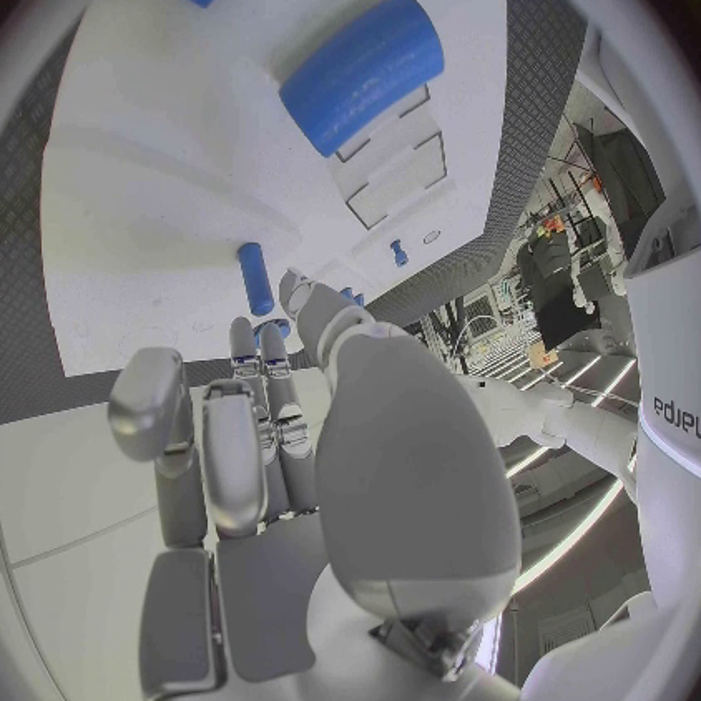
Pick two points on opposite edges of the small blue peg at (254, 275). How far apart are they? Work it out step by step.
Real span ≈ 4.5 cm
Edges: (247, 242), (264, 315)
Span in pixels = sqrt((264 - 247)^2 + (315 - 242)^2) = 75 px
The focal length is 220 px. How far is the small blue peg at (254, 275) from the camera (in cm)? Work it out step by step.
Distance from the camera = focal length * real span / span in pixels = 220 * 4.5 / 75 = 13.2 cm
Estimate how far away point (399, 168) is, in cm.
11.0
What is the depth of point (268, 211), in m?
0.124
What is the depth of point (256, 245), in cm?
13.8
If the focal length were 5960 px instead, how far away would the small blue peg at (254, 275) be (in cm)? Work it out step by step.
Distance from the camera = focal length * real span / span in pixels = 5960 * 4.5 / 75 = 357.6 cm
